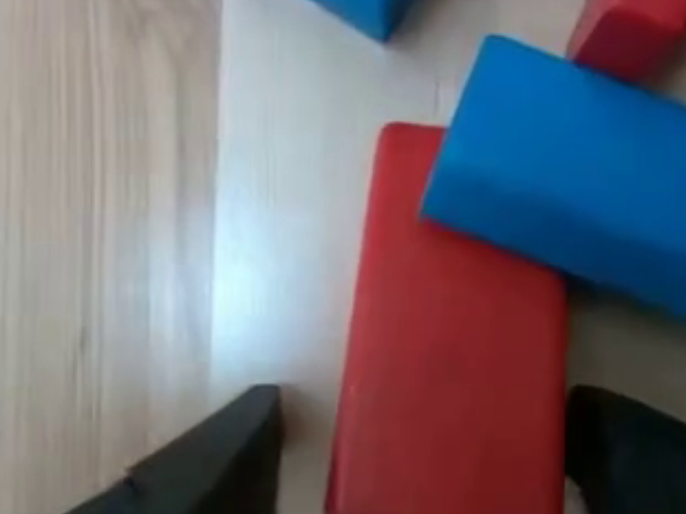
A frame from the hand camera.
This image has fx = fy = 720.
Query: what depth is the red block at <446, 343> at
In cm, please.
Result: 8.4 centimetres
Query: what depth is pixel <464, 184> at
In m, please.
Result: 0.085 metres
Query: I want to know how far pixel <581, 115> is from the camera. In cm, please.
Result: 8.7 centimetres
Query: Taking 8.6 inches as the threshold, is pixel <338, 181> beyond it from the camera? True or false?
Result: False
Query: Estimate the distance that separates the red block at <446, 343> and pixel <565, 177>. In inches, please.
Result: 0.9 inches
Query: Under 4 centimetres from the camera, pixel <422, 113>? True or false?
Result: False
